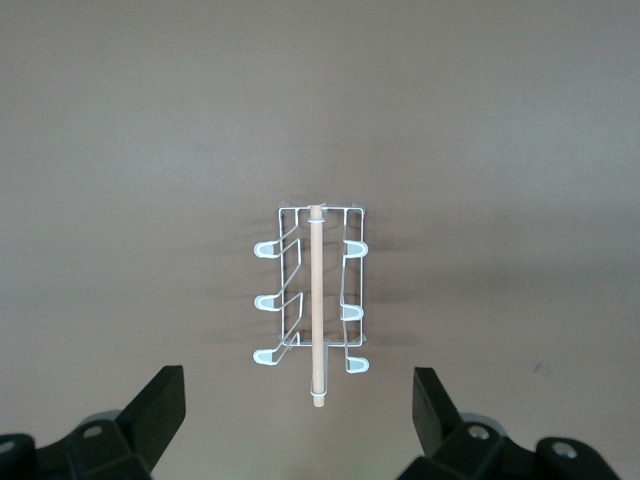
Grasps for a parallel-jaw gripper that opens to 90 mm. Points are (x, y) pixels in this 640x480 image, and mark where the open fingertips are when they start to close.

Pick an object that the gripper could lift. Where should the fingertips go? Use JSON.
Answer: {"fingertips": [[305, 303], [331, 303]]}

